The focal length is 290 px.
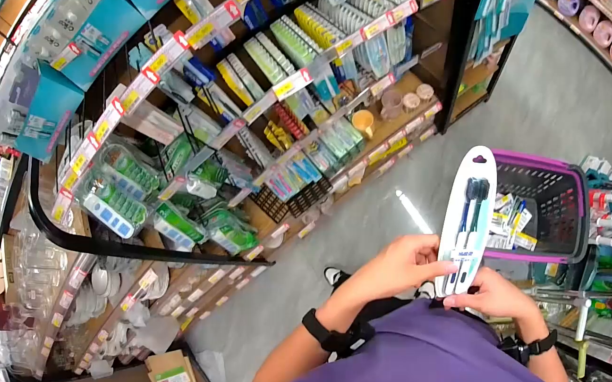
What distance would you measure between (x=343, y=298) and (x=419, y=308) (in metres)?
0.228

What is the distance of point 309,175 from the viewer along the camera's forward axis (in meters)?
1.274

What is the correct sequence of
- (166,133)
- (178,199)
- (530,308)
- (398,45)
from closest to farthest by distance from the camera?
(530,308)
(166,133)
(398,45)
(178,199)

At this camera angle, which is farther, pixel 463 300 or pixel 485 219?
pixel 463 300

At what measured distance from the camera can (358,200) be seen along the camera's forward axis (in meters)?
1.558

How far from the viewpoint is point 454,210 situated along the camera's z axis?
0.337 metres

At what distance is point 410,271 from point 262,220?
1050mm

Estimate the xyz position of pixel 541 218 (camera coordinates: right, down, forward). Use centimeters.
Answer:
(121.7, 14.1, 115.3)

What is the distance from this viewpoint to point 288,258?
1604 millimetres

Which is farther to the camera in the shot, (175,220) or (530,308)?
(175,220)

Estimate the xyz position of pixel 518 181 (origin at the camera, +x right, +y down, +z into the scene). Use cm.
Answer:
(100.2, -5.5, 112.3)

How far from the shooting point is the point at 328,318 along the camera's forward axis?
367 millimetres

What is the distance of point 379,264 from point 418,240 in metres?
0.061

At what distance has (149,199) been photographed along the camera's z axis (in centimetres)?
80.6

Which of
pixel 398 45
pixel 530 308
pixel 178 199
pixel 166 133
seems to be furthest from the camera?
pixel 178 199

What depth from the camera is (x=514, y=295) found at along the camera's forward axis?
1.076ft

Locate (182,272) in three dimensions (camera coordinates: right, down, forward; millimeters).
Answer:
(-520, 320, 1085)

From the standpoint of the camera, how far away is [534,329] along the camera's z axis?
30.1 centimetres

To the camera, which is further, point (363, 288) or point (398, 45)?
point (398, 45)

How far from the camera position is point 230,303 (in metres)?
1.676

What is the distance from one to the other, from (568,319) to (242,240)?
1.661m

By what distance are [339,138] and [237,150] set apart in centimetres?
47.9

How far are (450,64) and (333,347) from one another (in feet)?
3.489
